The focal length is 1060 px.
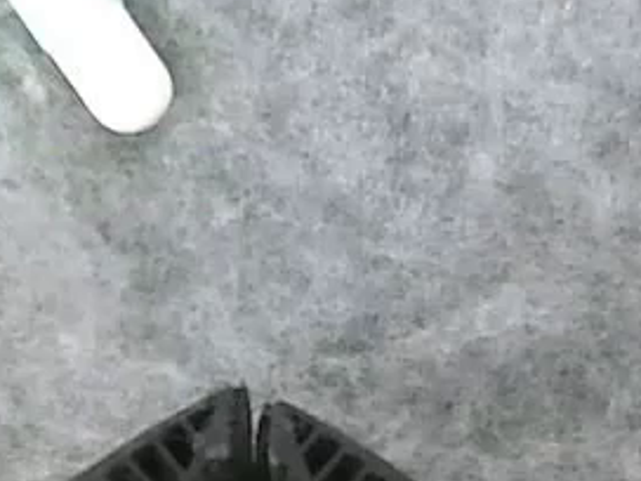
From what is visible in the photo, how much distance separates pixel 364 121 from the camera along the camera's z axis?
6.33 inches

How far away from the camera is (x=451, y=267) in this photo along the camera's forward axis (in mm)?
158

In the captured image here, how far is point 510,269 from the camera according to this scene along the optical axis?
0.16 metres

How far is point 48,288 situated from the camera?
0.15 meters

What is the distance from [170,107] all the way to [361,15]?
32 millimetres

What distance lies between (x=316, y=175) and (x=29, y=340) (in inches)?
1.90

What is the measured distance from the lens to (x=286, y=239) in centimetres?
15.7

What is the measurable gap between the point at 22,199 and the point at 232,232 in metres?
0.03

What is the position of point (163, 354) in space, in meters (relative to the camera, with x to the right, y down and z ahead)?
(-0.023, 0.017, 0.155)

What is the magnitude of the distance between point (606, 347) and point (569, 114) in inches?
1.41

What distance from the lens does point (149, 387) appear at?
15.4 cm

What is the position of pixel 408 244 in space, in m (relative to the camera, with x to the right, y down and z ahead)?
(0.013, 0.001, 0.158)

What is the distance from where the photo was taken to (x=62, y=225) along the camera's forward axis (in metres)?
0.16

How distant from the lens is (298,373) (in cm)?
15.5

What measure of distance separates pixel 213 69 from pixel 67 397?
5.3 centimetres

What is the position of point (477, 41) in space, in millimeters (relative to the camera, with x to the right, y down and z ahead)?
(24, -31, 163)

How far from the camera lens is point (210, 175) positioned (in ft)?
0.52
